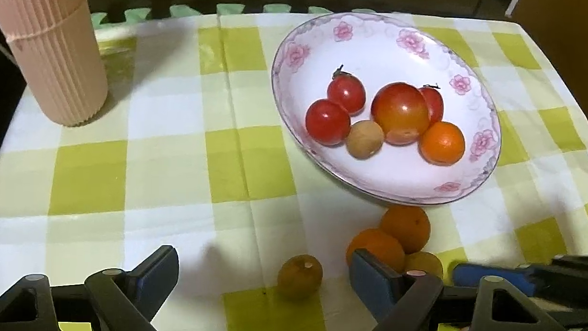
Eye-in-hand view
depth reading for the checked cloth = 23 cm
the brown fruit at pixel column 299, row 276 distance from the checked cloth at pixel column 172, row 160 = 11 cm
